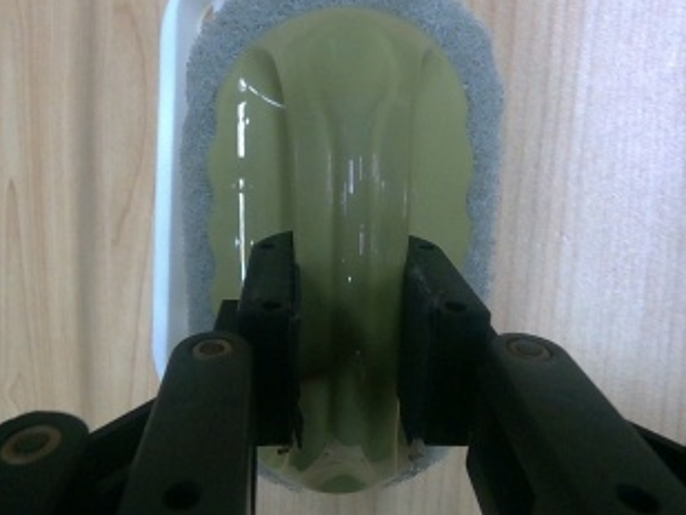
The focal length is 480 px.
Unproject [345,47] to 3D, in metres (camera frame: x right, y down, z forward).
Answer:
(0.000, -0.039, 0.091)

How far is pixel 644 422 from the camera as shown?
16.5cm

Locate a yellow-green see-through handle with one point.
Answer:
[349, 160]

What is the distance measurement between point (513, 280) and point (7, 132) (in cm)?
22.2

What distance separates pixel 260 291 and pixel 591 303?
12.6 centimetres

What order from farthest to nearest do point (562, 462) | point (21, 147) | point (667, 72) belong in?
point (21, 147) > point (667, 72) > point (562, 462)

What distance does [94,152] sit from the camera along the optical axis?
19.6cm

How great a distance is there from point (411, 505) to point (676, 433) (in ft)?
0.298

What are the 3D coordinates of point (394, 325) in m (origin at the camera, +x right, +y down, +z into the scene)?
(0.010, 0.013, 0.094)

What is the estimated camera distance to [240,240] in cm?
11.1

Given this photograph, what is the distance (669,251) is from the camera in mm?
158

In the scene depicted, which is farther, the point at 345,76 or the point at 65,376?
the point at 65,376

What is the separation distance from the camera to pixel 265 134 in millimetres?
100

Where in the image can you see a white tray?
[169, 194]

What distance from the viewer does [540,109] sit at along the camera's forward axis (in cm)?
16.1

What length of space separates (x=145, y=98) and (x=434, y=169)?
5.33 inches

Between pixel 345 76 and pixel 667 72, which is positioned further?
pixel 667 72

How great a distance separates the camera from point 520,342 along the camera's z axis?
77 mm

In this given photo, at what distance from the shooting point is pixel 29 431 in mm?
57
